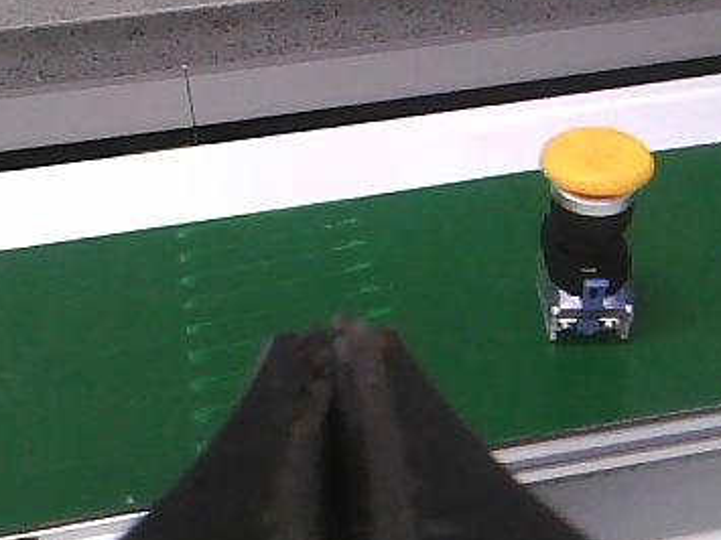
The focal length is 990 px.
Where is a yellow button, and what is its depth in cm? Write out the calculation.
Position in the image: (602, 163)
Edges: (541, 163), (652, 163)
Size in pixels = 652 − 541 = 111 px
True size ≈ 3.6 cm
Depth = focal length × true size ÷ size in pixels = 990 × 3.6 ÷ 111 = 32.1 cm
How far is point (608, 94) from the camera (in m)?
0.641
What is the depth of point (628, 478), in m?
0.405
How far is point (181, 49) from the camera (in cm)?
58.2
